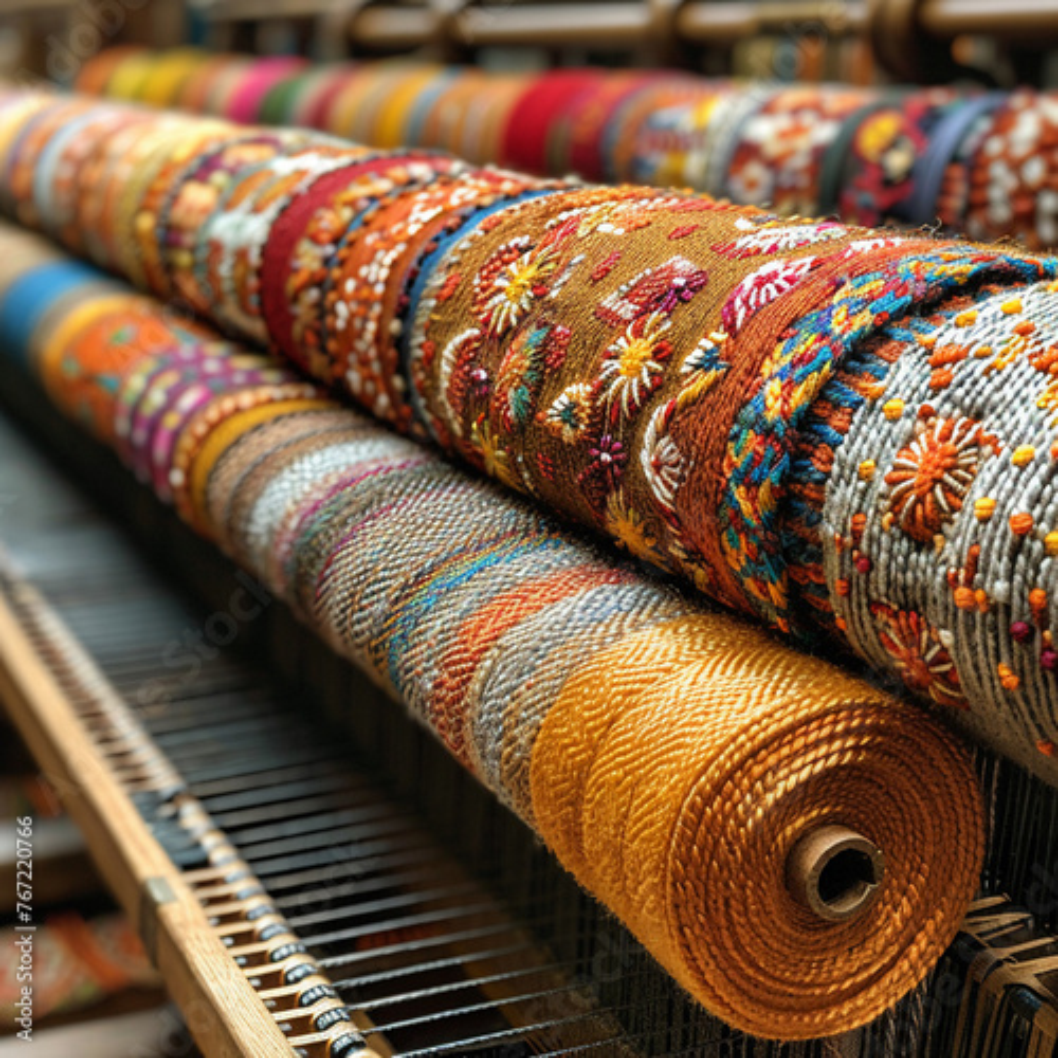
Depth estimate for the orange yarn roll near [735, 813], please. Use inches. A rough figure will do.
Somewhere near 31 inches.
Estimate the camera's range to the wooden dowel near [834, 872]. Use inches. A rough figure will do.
That's 32 inches.
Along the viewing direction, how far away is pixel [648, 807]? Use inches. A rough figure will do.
It's 31 inches away.
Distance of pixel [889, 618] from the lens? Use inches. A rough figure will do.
Roughly 31 inches from the viewpoint.
